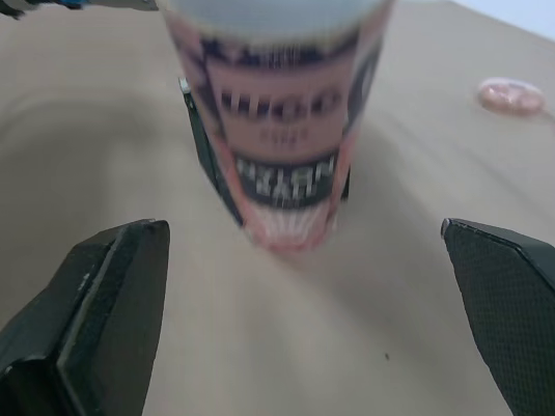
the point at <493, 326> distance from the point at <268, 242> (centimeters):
13.8
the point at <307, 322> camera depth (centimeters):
19.2
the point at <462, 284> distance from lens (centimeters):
9.5
